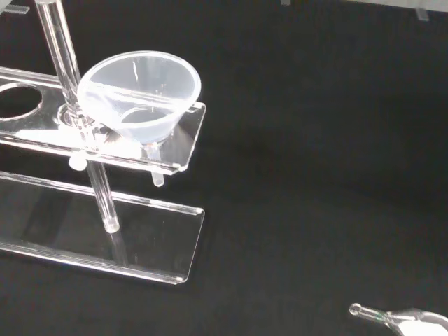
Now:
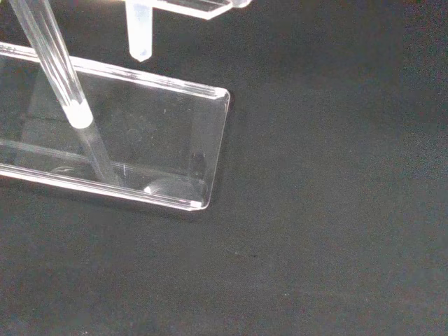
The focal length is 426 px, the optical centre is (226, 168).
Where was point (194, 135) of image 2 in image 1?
[180, 237]
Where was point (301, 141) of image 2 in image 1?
[249, 240]
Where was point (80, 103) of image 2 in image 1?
[112, 217]
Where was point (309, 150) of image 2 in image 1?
[254, 246]
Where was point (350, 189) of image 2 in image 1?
[280, 271]
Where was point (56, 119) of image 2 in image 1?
[97, 227]
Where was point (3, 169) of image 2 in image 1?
[60, 258]
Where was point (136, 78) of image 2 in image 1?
[147, 202]
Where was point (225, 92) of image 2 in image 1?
[202, 210]
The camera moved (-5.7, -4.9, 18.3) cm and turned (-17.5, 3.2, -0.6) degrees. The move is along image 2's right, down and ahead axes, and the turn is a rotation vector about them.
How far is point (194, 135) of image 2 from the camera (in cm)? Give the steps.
In image 1: (180, 237)
Lens distortion: small
Without the rotation = (180, 237) rotated by (17.5, -3.2, 0.6) degrees = (156, 105)
Disparity in x = 156 − 194 = -38 px
Pixels from centre = 156 − 226 = -70 px
Depth = (focal length × move right − pixels from centre × move ahead) / disparity = (426 × (-5.7) − (-70) × 18.3) / (-38) = (-2428.2 − (-1281)) / (-38) = -1147.2 / (-38) = 30.2 cm
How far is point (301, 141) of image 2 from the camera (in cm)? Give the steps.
In image 1: (249, 240)
Lens distortion: small
Without the rotation = (249, 240) rotated by (17.5, -3.2, 0.6) degrees = (225, 109)
Disparity in x = 225 − 301 = -76 px
Pixels from centre = 225 − 226 = -1 px
Depth = (focal length × move right − pixels from centre × move ahead) / disparity = (426 × (-5.7) − (-1) × 18.3) / (-76) = (-2428.2 − (-18.3)) / (-76) = -2409.9 / (-76) = 31.7 cm
